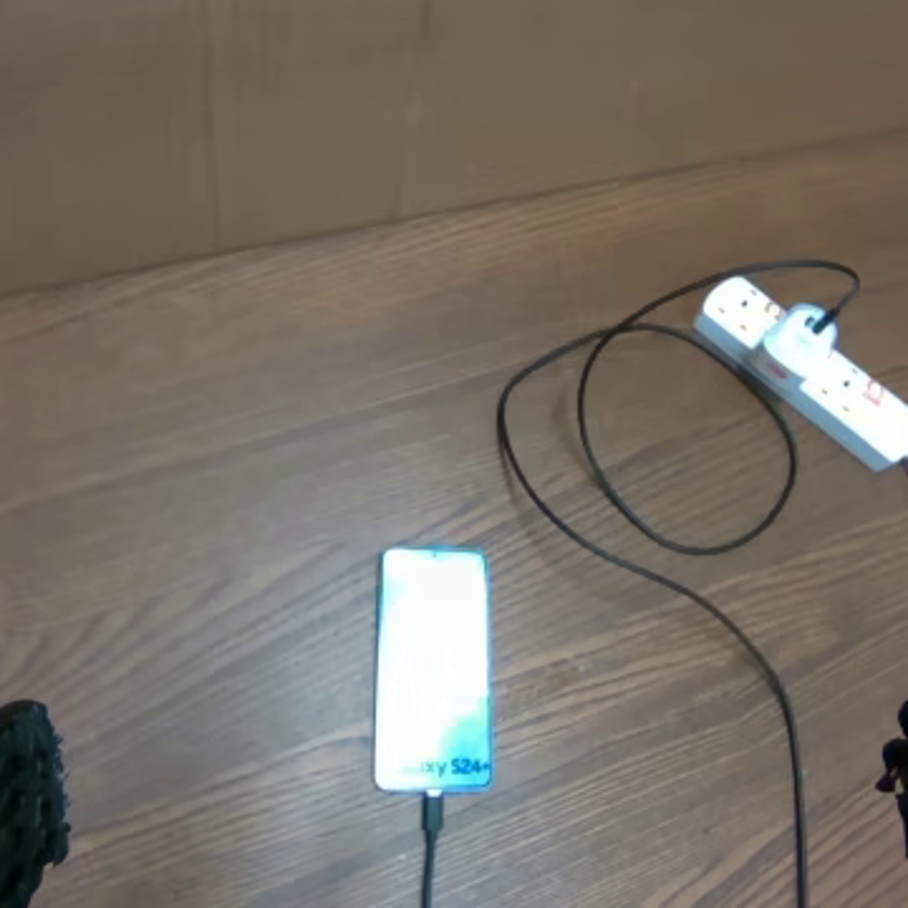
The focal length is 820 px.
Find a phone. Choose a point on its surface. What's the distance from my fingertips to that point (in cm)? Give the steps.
Where the fingertips would meet: pixel (450, 745), depth ≈ 9.5 cm
Phone: pixel (432, 722), depth ≈ 53.0 cm
Ahead = object depth - fingertip depth = 53.0 - 9.5 = 43.5 cm
Right of the fingertips ≈ -1.6 cm
Down from the fingertips ≈ 13.9 cm
Straight-line distance = sqrt(ahead^2 + right^2 + down^2) = sqrt(43.5^2 + (-1.6)^2 + 13.9^2) = 45.7 cm
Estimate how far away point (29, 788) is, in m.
0.085
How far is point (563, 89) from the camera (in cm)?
64.2
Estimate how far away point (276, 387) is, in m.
0.617
